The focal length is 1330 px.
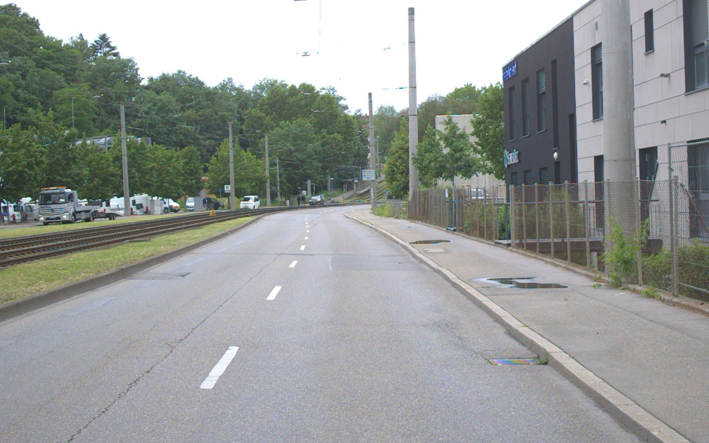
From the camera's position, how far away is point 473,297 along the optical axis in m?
20.6

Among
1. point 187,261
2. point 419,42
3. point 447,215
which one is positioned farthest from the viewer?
point 419,42

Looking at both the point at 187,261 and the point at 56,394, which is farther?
the point at 187,261

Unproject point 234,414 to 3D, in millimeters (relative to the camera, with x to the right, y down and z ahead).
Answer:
(-866, 1393, 9616)

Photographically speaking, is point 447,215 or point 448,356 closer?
point 448,356

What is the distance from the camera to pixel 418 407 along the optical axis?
990cm

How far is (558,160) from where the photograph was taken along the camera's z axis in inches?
2011

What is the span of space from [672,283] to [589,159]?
24943 millimetres

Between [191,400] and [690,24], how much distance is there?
24276mm

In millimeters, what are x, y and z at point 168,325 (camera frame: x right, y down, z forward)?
(-2199, 1223, 15669)

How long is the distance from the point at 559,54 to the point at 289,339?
37450 millimetres

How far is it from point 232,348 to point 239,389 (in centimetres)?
299

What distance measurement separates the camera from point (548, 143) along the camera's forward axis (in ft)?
173

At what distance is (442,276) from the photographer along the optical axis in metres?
25.5

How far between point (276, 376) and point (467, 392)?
181cm

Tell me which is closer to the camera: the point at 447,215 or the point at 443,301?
the point at 443,301

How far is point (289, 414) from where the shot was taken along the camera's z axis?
31.1 ft

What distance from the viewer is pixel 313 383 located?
11.0 metres

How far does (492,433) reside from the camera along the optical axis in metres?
8.87

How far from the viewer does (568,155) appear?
48.6 meters

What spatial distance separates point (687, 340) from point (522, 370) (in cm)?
219

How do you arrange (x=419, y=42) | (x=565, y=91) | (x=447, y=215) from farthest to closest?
(x=419, y=42)
(x=447, y=215)
(x=565, y=91)

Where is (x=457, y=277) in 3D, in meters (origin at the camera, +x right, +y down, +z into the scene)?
(1.94, 1.04, 24.95)
